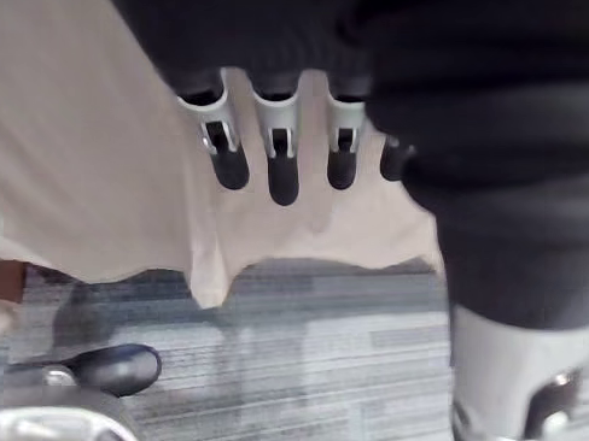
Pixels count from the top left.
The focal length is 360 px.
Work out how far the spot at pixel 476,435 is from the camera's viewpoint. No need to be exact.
3 inches
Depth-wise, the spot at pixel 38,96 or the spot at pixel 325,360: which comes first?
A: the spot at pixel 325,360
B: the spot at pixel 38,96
B: the spot at pixel 38,96
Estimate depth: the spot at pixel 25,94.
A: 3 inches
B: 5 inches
B: 5 inches
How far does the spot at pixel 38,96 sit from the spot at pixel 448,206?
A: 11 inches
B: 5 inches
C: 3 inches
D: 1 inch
B: 5 inches
